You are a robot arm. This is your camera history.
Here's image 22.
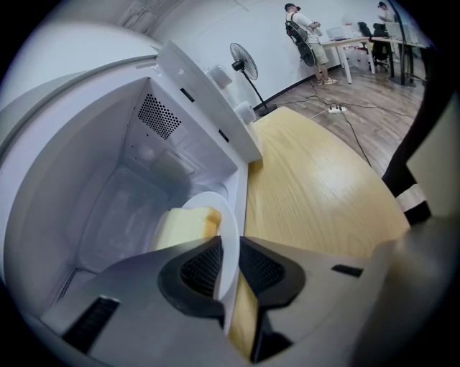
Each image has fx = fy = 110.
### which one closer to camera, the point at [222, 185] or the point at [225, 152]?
the point at [225, 152]

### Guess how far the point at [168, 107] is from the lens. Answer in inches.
4.1 inches

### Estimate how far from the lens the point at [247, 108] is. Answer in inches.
6.3 inches

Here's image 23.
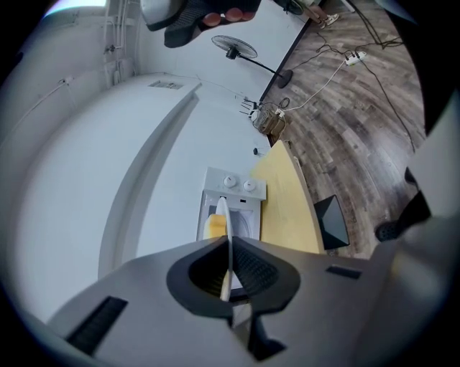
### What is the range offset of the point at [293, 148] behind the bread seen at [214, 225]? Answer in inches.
43.6 inches

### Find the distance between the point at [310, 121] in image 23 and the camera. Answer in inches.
40.0 inches

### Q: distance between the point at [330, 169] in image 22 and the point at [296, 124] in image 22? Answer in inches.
6.1 inches

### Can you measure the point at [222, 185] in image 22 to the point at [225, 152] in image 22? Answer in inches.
2.3 inches

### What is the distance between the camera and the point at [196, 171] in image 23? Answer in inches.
35.7 inches

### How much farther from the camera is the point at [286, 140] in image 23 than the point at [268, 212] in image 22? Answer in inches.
48.2 inches

